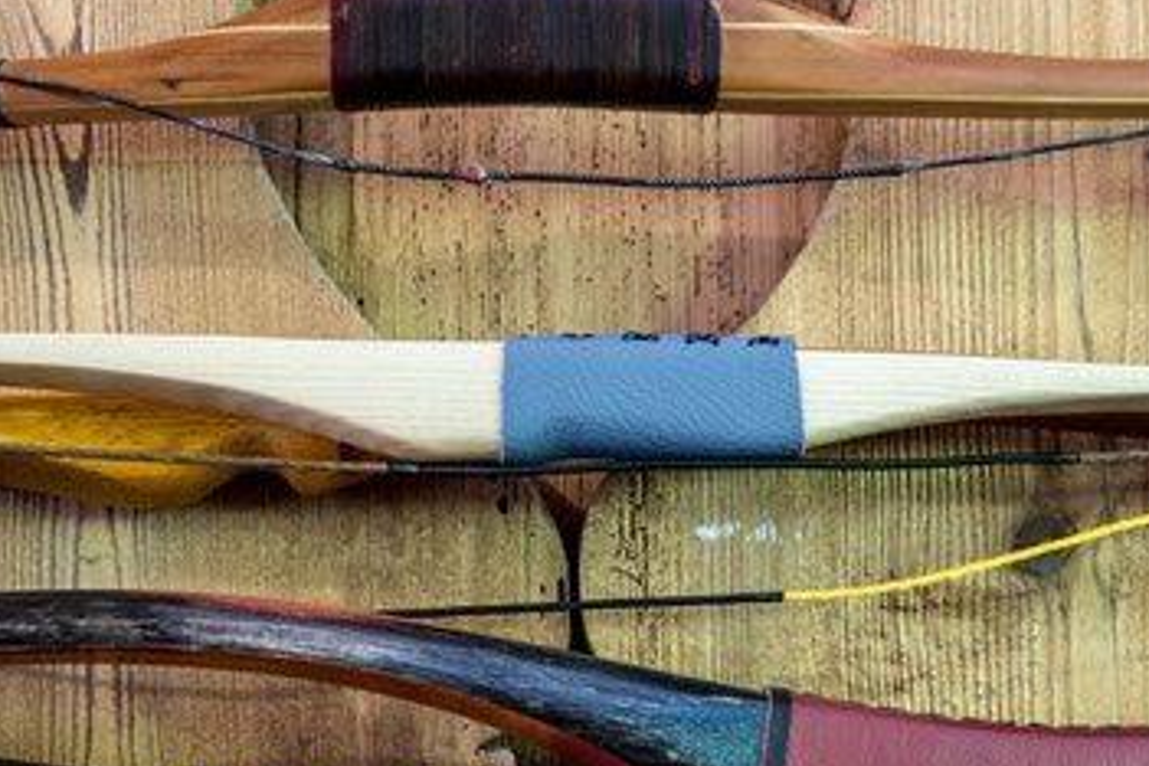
[request] how long is the thing, the blue leather grip located at (649, 397)
(in centimetres)
[reply] Approx. 8.8 centimeters.
